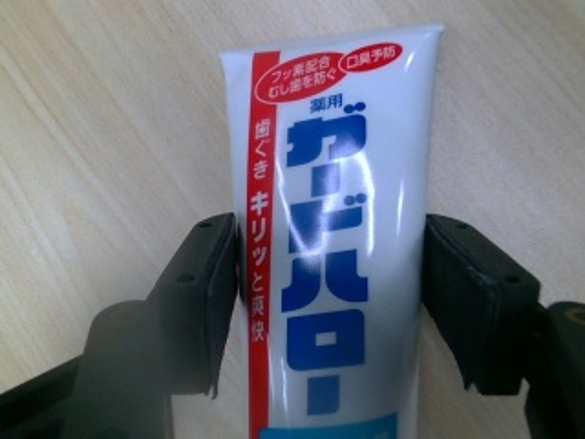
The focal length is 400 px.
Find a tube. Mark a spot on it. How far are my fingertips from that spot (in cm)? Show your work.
Where the fingertips would meet: at (325, 242), depth ≈ 11.2 cm
Tube: at (337, 255), depth ≈ 9.3 cm
Ahead = object depth - fingertip depth = 9.3 - 11.2 = -1.9 cm
Right of the fingertips ≈ 0.1 cm
Down from the fingertips ≈ 0.2 cm
Total distance = sqrt(ahead^2 + right^2 + down^2) = sqrt((-1.9)^2 + 0.1^2 + 0.2^2) = 1.9 cm
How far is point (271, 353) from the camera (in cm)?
9.1
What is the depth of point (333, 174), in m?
0.097
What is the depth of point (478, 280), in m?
0.068
